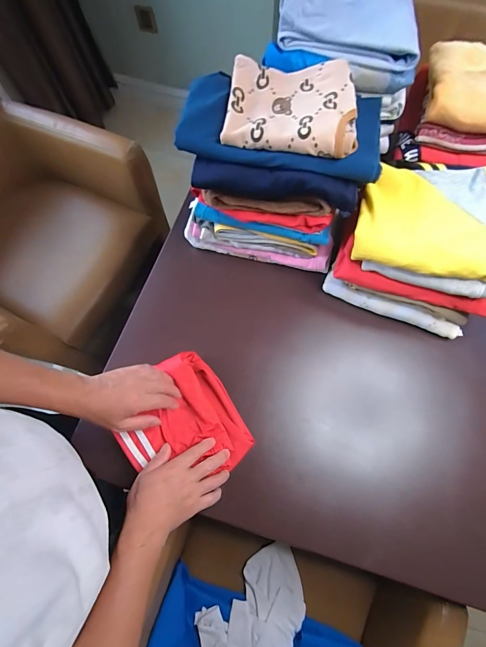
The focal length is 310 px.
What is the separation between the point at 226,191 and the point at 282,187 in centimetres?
9.4

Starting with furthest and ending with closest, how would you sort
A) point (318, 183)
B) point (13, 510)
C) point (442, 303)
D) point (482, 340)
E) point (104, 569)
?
point (482, 340)
point (442, 303)
point (318, 183)
point (104, 569)
point (13, 510)

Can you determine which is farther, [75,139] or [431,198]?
[75,139]

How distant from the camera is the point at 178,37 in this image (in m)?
1.82

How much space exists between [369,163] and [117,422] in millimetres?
553

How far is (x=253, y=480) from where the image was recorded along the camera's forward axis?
1.726ft

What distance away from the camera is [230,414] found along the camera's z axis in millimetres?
558

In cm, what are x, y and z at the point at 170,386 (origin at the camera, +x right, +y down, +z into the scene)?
(-12.2, 11.4, 52.7)

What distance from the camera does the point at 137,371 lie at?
512 mm

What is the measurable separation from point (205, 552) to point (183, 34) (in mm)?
2337

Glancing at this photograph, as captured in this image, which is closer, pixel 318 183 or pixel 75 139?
pixel 318 183

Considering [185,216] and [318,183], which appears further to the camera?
[185,216]

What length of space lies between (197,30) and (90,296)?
1537 millimetres

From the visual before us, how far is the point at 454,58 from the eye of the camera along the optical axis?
0.58 m

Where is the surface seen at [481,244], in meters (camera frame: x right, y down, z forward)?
(0.375, -0.120, 0.473)

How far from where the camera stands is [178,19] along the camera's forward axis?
1715mm

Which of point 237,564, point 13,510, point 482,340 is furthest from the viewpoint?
point 237,564

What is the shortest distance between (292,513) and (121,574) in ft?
0.92

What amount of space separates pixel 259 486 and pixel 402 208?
0.54 meters

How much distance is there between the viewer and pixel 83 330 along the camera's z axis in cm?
109.9

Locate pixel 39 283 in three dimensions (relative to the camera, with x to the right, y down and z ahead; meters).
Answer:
(-0.676, -0.121, 1.106)

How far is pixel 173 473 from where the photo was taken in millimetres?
456

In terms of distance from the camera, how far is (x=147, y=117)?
1.80 m
